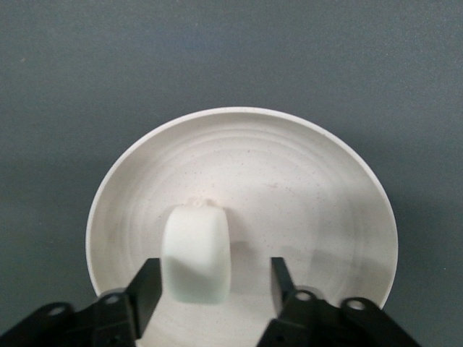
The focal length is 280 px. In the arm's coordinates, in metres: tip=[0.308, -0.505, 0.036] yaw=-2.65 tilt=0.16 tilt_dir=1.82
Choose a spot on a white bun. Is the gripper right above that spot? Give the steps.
White bun: pixel (197, 253)
Where the gripper would land: (216, 282)
Gap right in the picture ≈ -0.008 m
Gap up in the picture ≈ 0.023 m
Picture right, in the arm's axes = (cos(yaw), sin(yaw)) = (cos(-2.65), sin(-2.65)) = (-0.882, -0.472)
Picture up, in the arm's axes = (-sin(yaw), cos(yaw)) = (0.472, -0.882)
Move = gap right × picture right + gap up × picture up = -0.008 × (-0.882, -0.472) + 0.023 × (0.472, -0.882) = (0.018, -0.017) m
Goal = tip + move = (0.308, -0.505) + (0.018, -0.017) = (0.326, -0.522) m
Length of the move = √(0.018² + (-0.017)²) = 0.025 m
Lined up (within 0.02 m)? 0.025 ≥ 0.02, so no
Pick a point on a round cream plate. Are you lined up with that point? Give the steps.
Round cream plate: pixel (304, 188)
Where the gripper would land: (216, 282)
Gap right in the picture ≈ 0.058 m
Gap up in the picture ≈ 0.046 m
Picture right, in the arm's axes = (cos(yaw), sin(yaw)) = (cos(-2.65), sin(-2.65)) = (-0.882, -0.472)
Picture up, in the arm's axes = (-sin(yaw), cos(yaw)) = (0.472, -0.882)
Move = gap right × picture right + gap up × picture up = 0.058 × (-0.882, -0.472) + 0.046 × (0.472, -0.882) = (-0.029, -0.068) m
Goal = tip + move = (0.308, -0.505) + (-0.029, -0.068) = (0.279, -0.573) m
Length of the move = √((-0.029)² + (-0.068)²) = 0.074 m
Lined up (within 0.02 m)? 0.074 ≥ 0.02, so no
